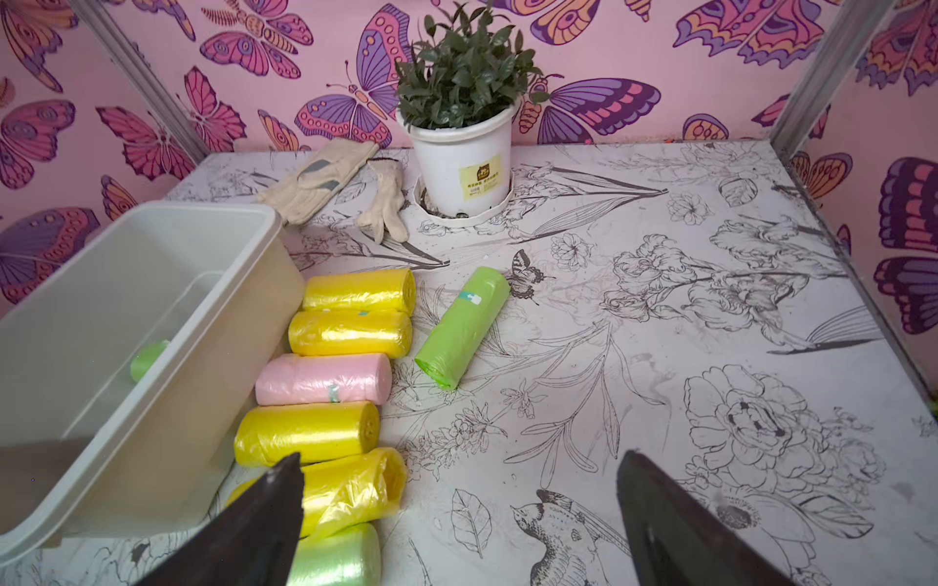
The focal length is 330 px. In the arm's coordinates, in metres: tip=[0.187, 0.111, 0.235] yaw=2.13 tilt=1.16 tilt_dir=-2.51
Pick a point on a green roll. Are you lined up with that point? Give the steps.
Green roll: at (454, 340)
Where the gripper would land, going straight down: (504, 544)
Offset right in the picture ≈ -0.037 m
Offset up in the picture ≈ 0.155 m
Picture right, in the arm's axes = (cos(yaw), sin(yaw)) = (cos(2.13), sin(2.13)) = (-0.531, 0.848)
Picture up, in the arm's axes = (-sin(yaw), cos(yaw)) = (-0.848, -0.531)
Move = offset right * picture right + offset up * picture up = -0.037 * (-0.531, 0.848) + 0.155 * (-0.848, -0.531) = (-0.112, -0.114) m
New position = tip + move = (0.187, 0.111) + (-0.112, -0.114) = (0.075, -0.003) m
Distance to move = sqrt((-0.112)^2 + (-0.114)^2) = 0.160 m
Lined up (within 0.02 m)? 0.160 >= 0.02, so no
